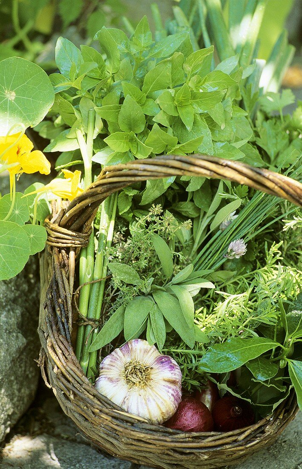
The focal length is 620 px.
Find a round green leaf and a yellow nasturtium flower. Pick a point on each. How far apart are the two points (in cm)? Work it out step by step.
Round green leaf: pixel (36, 237), depth ≈ 47.7 cm
Yellow nasturtium flower: pixel (64, 186), depth ≈ 48.5 cm
Offset in the image plane ≈ 4.5 cm
Depth offset = 48.5 - 47.7 = 0.8 cm
Total distance = √(offset in the image plane² + depth offset²) = √(4.5² + 0.8²) = 4.6 cm
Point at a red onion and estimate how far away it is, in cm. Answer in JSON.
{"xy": [191, 417], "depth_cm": 46.4}
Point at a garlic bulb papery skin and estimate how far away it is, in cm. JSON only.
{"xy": [142, 380], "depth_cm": 45.8}
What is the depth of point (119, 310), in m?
0.487
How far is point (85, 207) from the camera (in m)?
0.471
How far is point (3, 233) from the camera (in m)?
0.463
